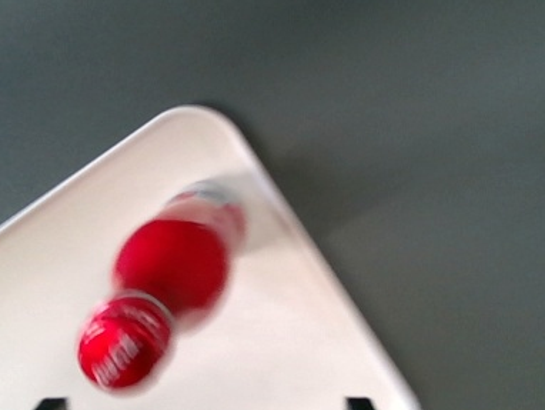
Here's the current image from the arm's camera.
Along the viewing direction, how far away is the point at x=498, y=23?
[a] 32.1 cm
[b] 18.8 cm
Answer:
a
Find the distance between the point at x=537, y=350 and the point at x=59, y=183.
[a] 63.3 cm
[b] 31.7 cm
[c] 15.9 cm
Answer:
b
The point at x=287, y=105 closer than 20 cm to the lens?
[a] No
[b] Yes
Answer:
a
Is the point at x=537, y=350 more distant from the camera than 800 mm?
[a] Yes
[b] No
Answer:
b
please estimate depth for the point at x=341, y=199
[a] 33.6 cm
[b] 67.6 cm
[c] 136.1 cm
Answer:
a
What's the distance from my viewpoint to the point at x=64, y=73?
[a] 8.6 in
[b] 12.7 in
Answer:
b
